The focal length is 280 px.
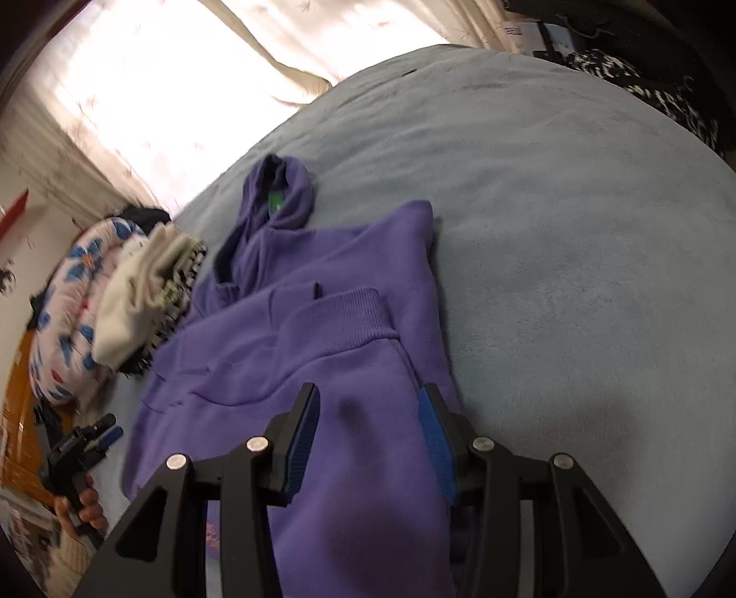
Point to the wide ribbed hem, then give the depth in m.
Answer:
(341, 322), 0.183 m

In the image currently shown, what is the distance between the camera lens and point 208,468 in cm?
6.5

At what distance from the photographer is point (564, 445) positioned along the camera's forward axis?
4.40 inches

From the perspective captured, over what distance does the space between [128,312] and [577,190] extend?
25.36 inches

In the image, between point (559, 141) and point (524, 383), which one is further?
point (559, 141)

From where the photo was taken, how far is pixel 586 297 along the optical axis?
140 millimetres

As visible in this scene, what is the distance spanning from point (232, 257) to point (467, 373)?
1.227 ft

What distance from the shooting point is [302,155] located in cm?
50.8

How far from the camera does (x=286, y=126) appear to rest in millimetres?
804

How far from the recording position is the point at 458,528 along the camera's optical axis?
0.365 ft

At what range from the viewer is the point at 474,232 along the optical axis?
0.21 metres

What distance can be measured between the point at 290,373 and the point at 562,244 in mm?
217

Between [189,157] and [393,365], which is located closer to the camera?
[393,365]

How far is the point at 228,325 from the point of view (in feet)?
0.97

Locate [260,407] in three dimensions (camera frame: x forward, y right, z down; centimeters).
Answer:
(19.5, -8.3, 6.9)

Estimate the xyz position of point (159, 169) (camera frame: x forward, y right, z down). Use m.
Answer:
(0.920, -1.002, -0.708)

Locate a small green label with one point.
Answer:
[275, 203]

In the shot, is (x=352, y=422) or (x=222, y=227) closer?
(x=352, y=422)

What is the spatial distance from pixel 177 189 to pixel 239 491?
1492 mm
